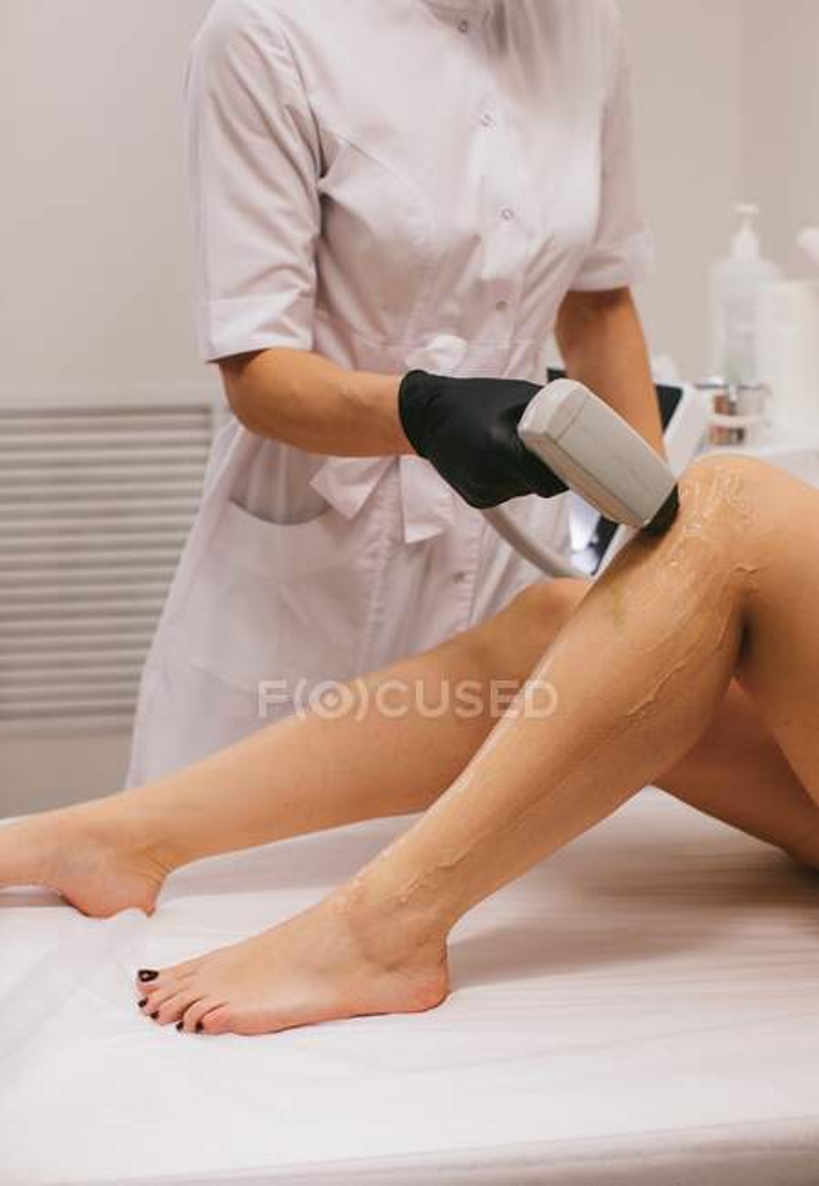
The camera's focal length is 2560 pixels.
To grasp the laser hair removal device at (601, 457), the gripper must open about 6 cm.
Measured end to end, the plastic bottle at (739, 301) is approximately 21 cm.
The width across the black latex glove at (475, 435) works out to 9 cm.
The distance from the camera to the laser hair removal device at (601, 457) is 184 cm.
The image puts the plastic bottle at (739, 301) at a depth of 303 cm.
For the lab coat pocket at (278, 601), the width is 18 cm.
